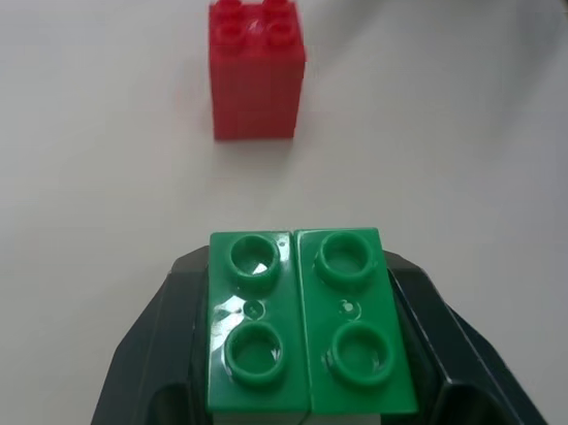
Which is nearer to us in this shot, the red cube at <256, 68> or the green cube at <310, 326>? green cube
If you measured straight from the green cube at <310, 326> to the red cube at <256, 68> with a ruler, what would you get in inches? 4
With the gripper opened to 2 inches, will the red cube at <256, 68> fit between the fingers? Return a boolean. true
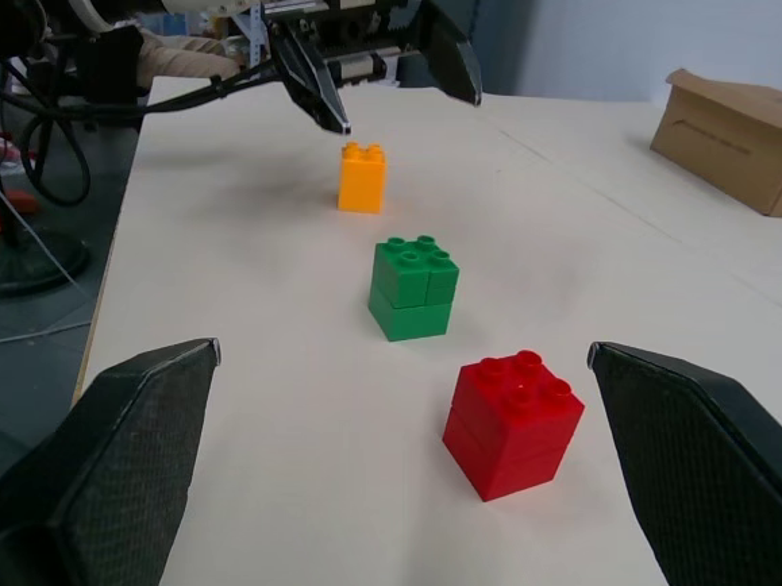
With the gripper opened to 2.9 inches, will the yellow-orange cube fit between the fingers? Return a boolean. true
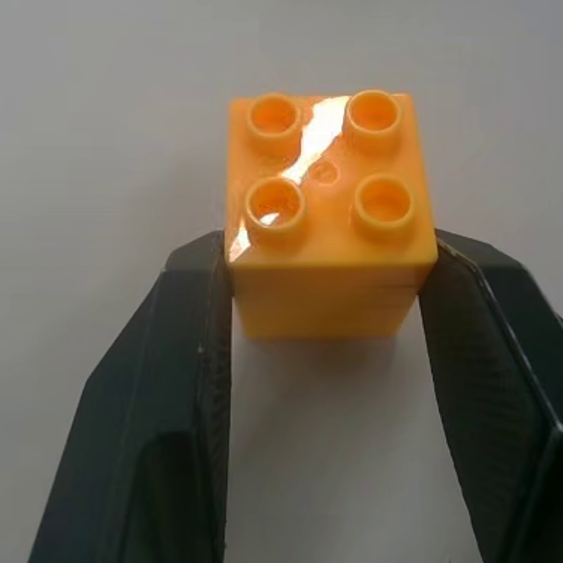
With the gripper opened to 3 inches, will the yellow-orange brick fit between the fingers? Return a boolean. true
